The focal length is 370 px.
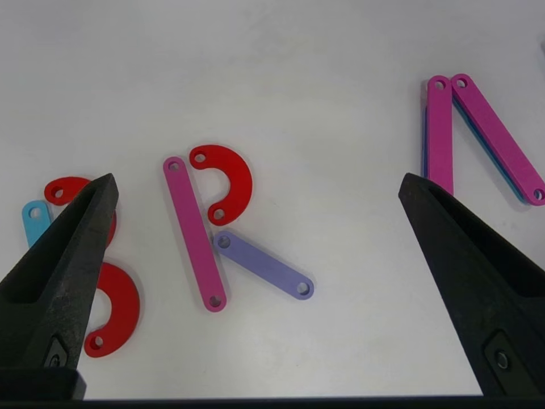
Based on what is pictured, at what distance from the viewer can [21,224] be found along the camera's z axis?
0.278m

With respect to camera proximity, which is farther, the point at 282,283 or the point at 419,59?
the point at 419,59

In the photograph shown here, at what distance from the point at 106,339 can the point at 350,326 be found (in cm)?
18.6

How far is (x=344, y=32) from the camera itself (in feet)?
1.151

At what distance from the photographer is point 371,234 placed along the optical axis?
310mm

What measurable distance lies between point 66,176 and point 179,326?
0.154 meters

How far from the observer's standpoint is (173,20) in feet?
1.100

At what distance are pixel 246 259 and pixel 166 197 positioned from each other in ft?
0.274

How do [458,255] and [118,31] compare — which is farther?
[118,31]

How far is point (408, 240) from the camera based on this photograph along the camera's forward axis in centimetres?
31.2

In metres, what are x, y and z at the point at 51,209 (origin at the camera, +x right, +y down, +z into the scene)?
(-0.180, 0.005, 0.280)

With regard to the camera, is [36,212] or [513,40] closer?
[36,212]

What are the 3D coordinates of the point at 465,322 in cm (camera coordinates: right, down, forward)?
(4.7, 2.9, 9.4)

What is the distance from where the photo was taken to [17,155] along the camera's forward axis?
0.954 feet

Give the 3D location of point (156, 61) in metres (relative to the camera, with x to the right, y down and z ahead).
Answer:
(-0.106, -0.131, 0.324)

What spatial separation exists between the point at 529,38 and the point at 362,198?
23.3 centimetres

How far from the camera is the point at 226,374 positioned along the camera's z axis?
27.3 centimetres

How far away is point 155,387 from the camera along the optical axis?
0.867 feet

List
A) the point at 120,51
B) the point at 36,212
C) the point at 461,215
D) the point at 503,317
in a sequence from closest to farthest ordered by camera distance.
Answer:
the point at 503,317
the point at 461,215
the point at 36,212
the point at 120,51

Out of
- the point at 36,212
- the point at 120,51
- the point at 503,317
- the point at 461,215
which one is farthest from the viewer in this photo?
the point at 120,51

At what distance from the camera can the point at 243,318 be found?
283mm

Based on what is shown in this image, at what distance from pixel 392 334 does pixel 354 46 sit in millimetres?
255

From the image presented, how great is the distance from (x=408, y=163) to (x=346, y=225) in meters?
0.079
